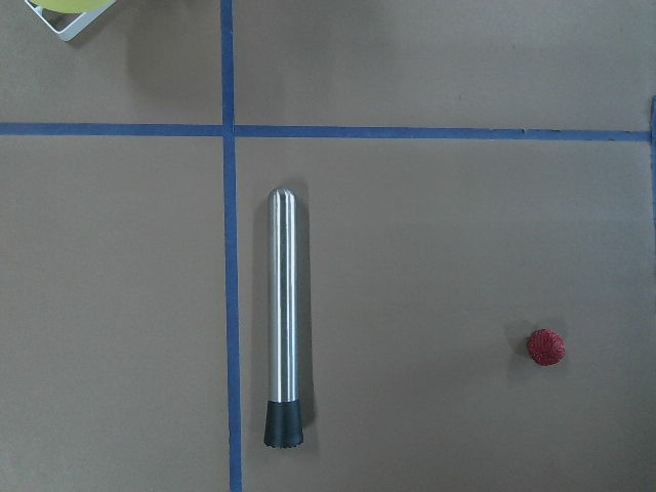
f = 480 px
depth to the spot at pixel (435, 308): 16.6 inches
direct distance the spot at pixel (195, 98)–the spot at pixel (435, 308): 10.7 inches
the spot at pixel (306, 120) distance from lens: 16.2 inches
sensor-to-spot at pixel (175, 265) distance: 15.5 inches
